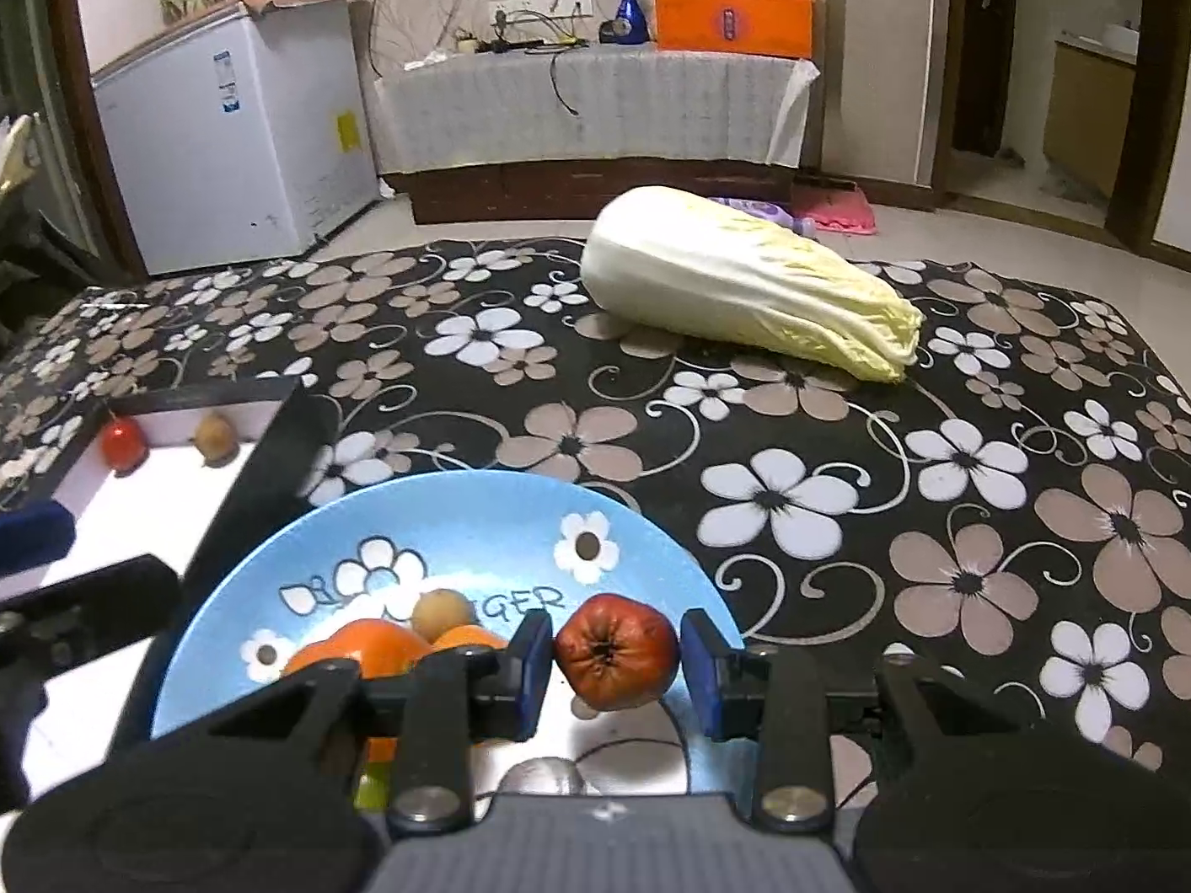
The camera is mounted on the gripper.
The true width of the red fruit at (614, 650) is 27 millimeters.
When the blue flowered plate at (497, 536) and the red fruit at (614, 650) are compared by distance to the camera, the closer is the red fruit.
